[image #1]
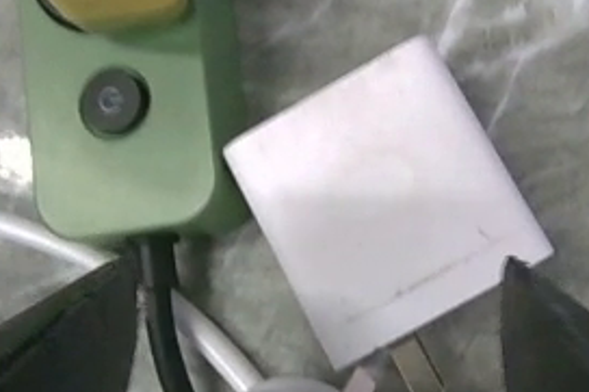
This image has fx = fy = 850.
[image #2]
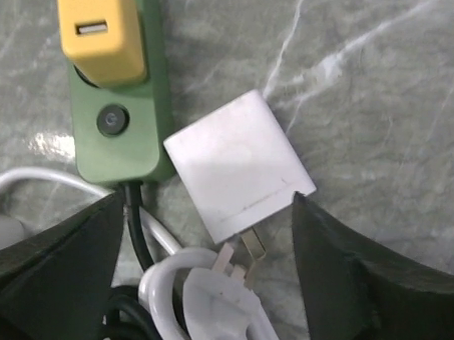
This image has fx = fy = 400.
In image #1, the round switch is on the left.
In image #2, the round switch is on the left.
